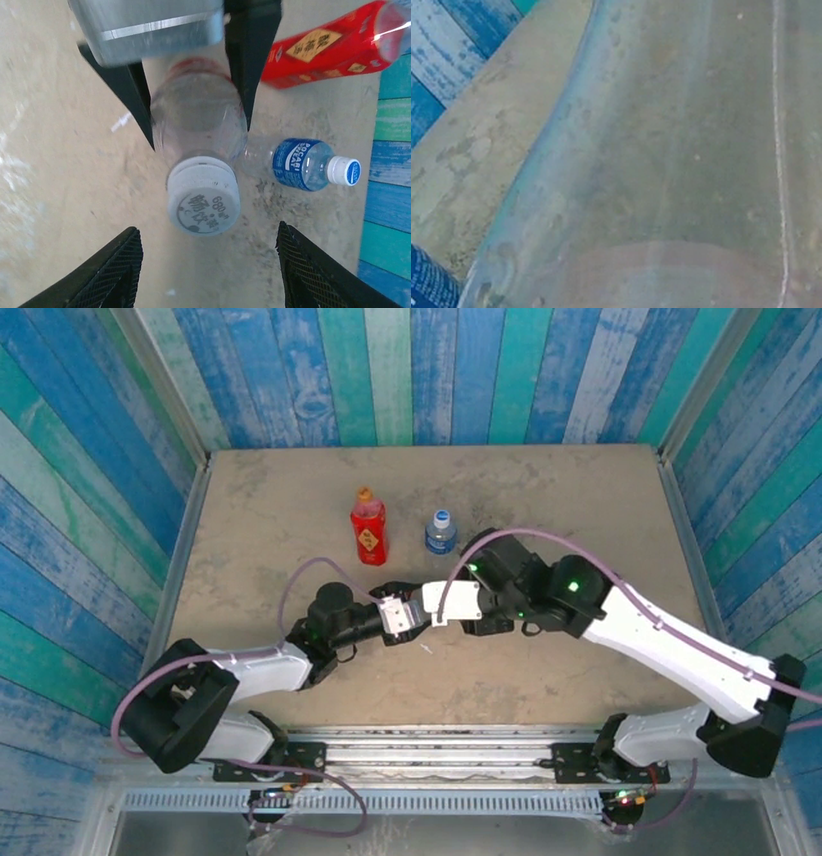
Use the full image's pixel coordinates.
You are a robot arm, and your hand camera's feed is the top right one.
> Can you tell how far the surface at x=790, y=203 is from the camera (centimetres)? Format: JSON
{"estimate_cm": 6.9}
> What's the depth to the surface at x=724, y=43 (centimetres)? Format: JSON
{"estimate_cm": 7.2}
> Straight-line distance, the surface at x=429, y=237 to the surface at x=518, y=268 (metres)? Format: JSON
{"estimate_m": 0.444}
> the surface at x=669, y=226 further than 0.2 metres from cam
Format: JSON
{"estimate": false}
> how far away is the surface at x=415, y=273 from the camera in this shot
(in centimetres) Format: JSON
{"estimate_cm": 23.2}
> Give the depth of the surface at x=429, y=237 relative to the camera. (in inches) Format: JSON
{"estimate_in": 19.4}
